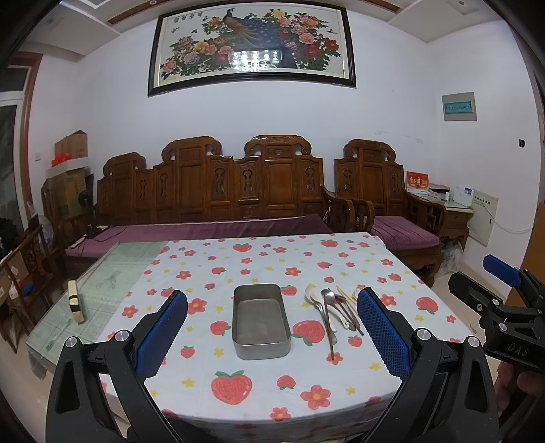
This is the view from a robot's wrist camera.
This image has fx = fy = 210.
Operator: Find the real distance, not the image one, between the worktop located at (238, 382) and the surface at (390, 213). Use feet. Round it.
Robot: Roughly 6 ft
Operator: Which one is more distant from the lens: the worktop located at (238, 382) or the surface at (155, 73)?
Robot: The surface at (155, 73)
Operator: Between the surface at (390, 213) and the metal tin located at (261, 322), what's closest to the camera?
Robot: The metal tin located at (261, 322)
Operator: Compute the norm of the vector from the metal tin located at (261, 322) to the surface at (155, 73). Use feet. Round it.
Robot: Roughly 7 ft
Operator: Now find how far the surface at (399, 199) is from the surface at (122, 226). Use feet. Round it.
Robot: Roughly 8 ft
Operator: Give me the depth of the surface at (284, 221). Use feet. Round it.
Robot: Roughly 5 ft
